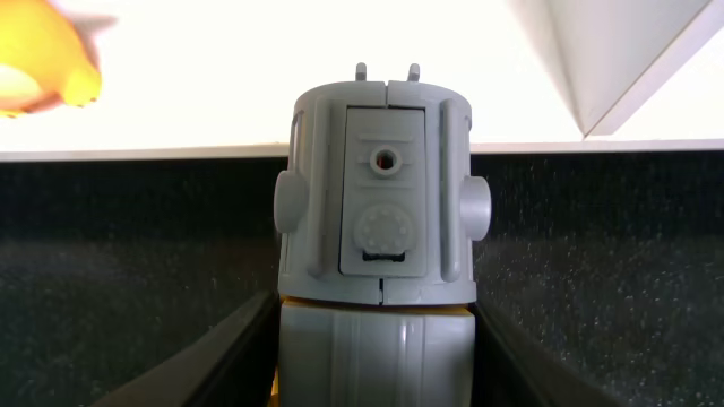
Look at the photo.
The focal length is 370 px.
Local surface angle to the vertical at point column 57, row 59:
4°
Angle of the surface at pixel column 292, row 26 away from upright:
90°
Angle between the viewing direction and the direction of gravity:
23°
